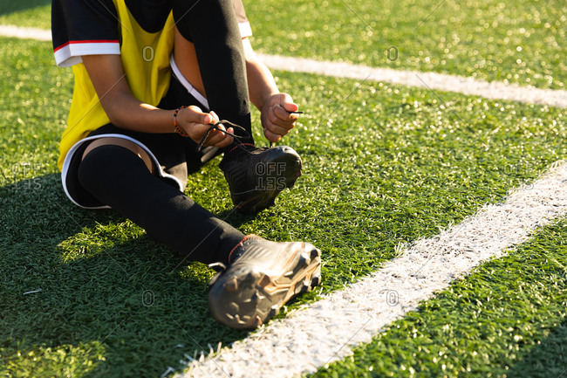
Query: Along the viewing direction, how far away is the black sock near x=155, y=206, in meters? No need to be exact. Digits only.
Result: 1.44
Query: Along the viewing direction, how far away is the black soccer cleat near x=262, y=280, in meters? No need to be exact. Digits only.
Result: 1.31
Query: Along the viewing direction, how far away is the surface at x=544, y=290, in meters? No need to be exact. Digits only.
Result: 1.38
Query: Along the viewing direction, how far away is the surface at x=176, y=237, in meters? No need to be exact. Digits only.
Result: 1.42
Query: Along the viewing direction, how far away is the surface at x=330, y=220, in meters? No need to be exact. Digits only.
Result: 1.61
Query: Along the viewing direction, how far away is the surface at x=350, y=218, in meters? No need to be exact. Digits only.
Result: 1.62
